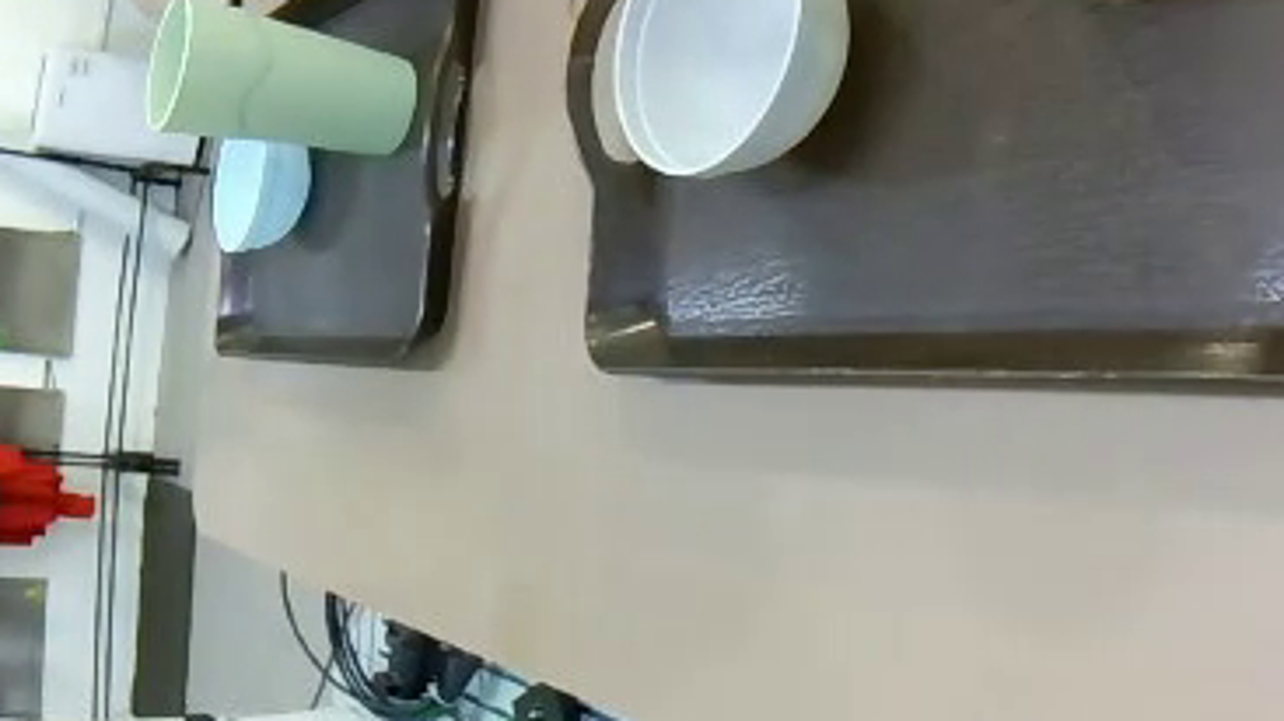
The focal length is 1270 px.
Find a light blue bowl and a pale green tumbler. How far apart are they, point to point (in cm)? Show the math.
Light blue bowl: at (260, 187), depth ≈ 88.5 cm
Pale green tumbler: at (229, 71), depth ≈ 70.7 cm
Gap in the image plane ≈ 4.6 cm
Depth gap = 88.5 − 70.7 = 17.8 cm
Straight-line distance = √(gap in the image plane² + depth gap²) = √(4.6² + 17.8²) = 18.4 cm
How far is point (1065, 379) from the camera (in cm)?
37.7
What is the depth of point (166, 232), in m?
4.26
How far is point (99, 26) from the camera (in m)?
3.96
